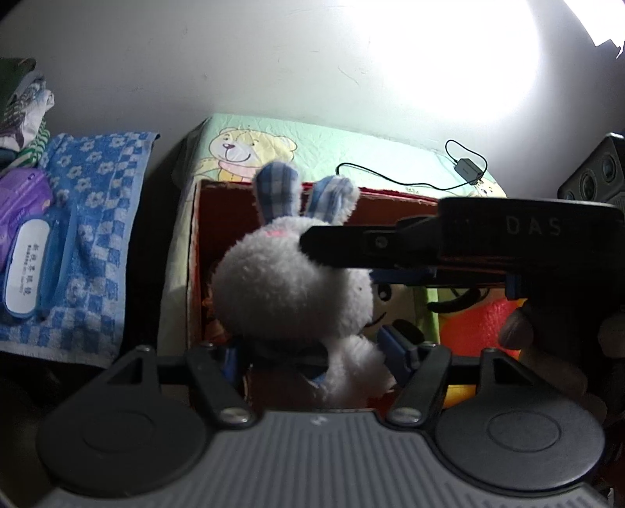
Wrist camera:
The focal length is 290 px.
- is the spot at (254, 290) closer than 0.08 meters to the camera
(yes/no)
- no
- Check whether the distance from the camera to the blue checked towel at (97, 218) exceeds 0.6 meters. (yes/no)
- no
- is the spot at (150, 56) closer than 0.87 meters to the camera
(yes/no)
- yes
